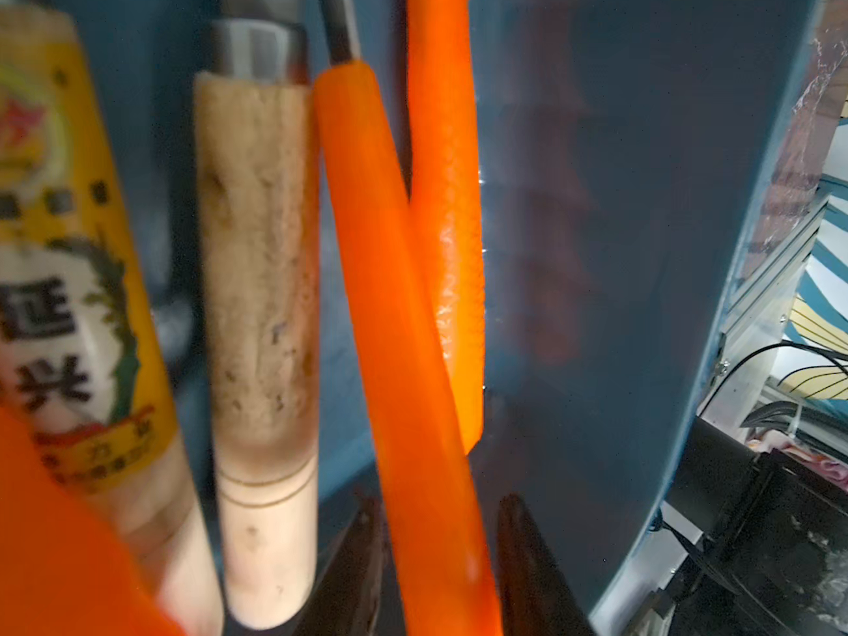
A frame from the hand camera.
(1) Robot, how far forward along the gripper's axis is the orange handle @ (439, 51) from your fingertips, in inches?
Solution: 1.9 inches
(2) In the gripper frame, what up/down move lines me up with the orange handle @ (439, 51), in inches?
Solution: up: 3.3 inches
